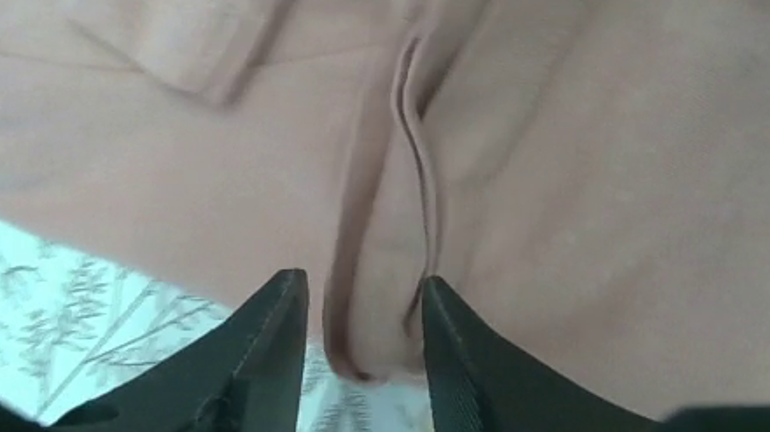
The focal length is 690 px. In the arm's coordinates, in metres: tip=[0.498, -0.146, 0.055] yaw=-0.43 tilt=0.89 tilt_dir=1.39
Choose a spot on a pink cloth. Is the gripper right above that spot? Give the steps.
Pink cloth: pixel (576, 48)
Where the gripper would land: (388, 274)
Offset right in the picture ≈ 0.044 m
Offset up in the picture ≈ 0.054 m
Picture right, in the arm's axes = (cos(yaw), sin(yaw)) = (cos(-0.43), sin(-0.43)) = (0.909, -0.417)
Picture up, in the arm's axes = (-sin(yaw), cos(yaw)) = (0.417, 0.909)
Move = offset right · picture right + offset up · picture up = 0.044 · (0.909, -0.417) + 0.054 · (0.417, 0.909) = (0.063, 0.031) m
Goal = tip + move = (0.498, -0.146) + (0.063, 0.031) = (0.561, -0.115) m
Length of the move = √(0.063² + 0.031²) = 0.070 m
Lined up (within 0.02 m)? 0.070 ≥ 0.02, so no
